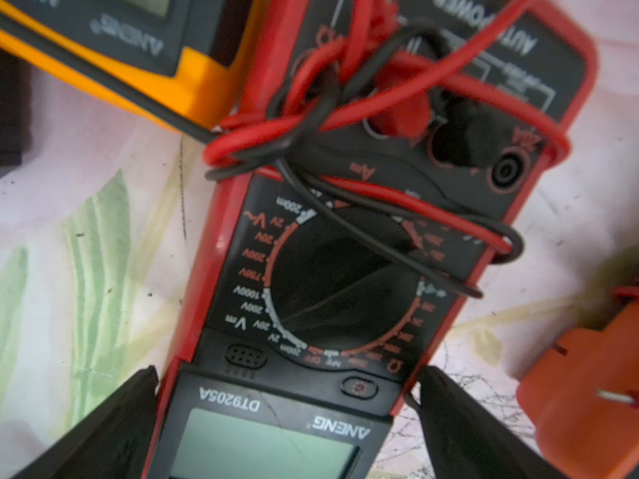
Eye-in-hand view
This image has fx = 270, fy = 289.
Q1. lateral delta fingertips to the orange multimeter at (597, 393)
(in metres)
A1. Should be 0.116 m to the right.

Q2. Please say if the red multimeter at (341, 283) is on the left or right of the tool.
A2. The red multimeter at (341, 283)? right.

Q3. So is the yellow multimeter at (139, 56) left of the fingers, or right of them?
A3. left

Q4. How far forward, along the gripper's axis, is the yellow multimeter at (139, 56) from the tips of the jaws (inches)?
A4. Estimated 0.5 in.

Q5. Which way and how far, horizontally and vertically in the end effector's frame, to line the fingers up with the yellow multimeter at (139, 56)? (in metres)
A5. It's 0.035 m to the left and 0.093 m up.

